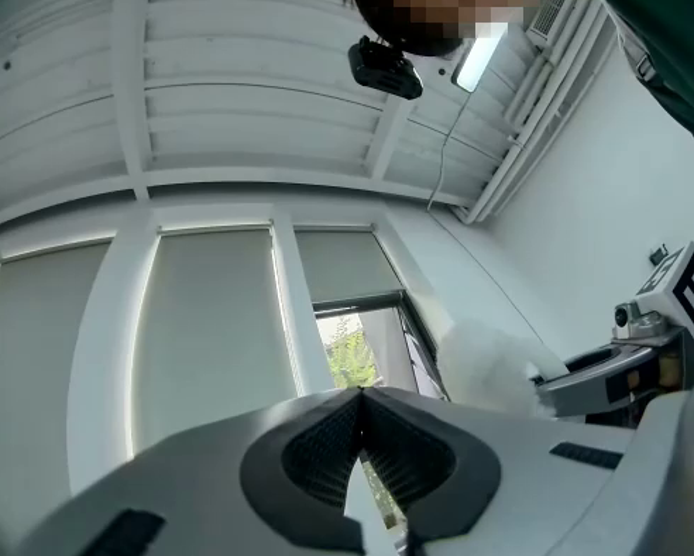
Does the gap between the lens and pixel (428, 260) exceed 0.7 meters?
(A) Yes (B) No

A

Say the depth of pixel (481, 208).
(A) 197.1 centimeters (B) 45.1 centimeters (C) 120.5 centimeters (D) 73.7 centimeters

A

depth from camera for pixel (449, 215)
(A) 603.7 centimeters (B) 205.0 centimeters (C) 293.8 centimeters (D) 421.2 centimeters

B

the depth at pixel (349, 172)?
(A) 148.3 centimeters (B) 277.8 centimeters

A

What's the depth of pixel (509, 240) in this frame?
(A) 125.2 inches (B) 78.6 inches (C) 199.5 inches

B

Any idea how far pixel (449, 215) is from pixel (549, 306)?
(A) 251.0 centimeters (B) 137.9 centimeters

B

